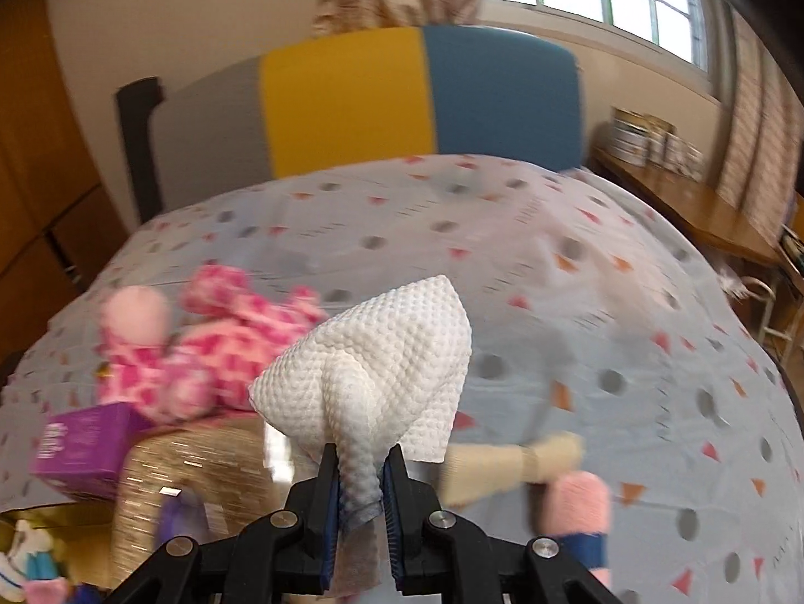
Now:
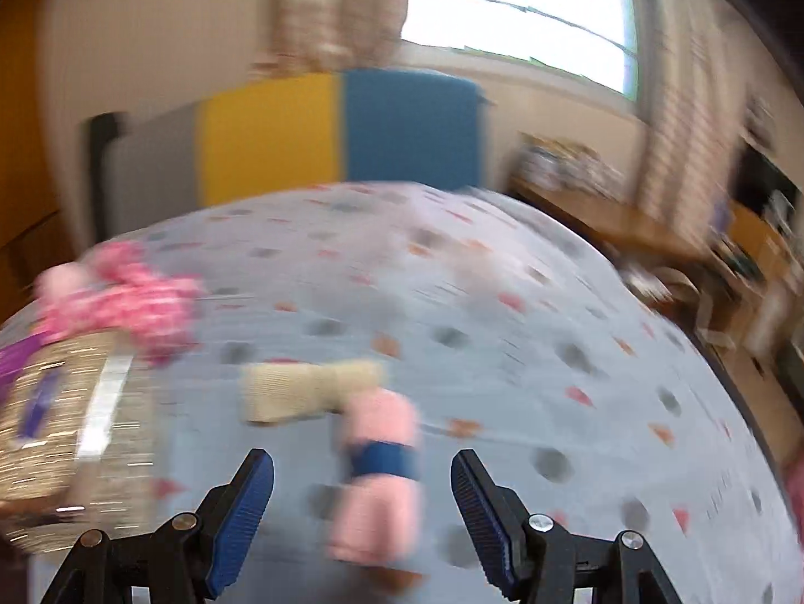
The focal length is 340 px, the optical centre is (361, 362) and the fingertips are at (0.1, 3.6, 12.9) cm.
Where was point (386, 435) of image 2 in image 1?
[593, 527]
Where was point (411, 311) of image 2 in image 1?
[575, 350]
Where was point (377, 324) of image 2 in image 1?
[545, 367]
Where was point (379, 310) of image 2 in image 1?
[547, 350]
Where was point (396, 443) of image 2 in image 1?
[599, 533]
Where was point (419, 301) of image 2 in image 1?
[580, 335]
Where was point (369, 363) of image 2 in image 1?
[569, 441]
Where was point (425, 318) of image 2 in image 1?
[589, 358]
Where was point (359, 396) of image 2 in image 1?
[562, 482]
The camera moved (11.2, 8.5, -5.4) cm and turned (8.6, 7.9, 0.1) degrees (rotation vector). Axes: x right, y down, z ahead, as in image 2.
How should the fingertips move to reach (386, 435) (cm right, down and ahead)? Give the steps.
In image 1: (593, 527)
Lens distortion: too large to triangulate
Estimated depth ≈ 22.0 cm
Right of the camera = (x - centre x) × depth / focal length = (386 - 361) × 22.0 / 340 = 1.6 cm
Down from the camera = (y - centre y) × depth / focal length = (435 - 362) × 22.0 / 340 = 4.7 cm
Offset = (right, down, depth) - fingertips = (1.6, 4.7, 22.0) - (0.1, 3.6, 12.9) = (1.5, 1.1, 9.1) cm
Would closing now pinch that exact spot? no
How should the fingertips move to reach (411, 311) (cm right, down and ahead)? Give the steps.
In image 1: (575, 350)
Lens distortion: too large to triangulate
Estimated depth ≈ 35.2 cm
Right of the camera = (x - centre x) × depth / focal length = (411 - 361) × 35.2 / 340 = 5.2 cm
Down from the camera = (y - centre y) × depth / focal length = (311 - 362) × 35.2 / 340 = -5.3 cm
Offset = (right, down, depth) - fingertips = (5.2, -5.3, 35.2) - (0.1, 3.6, 12.9) = (5.1, -8.9, 22.3) cm
Would closing now pinch that exact spot? no
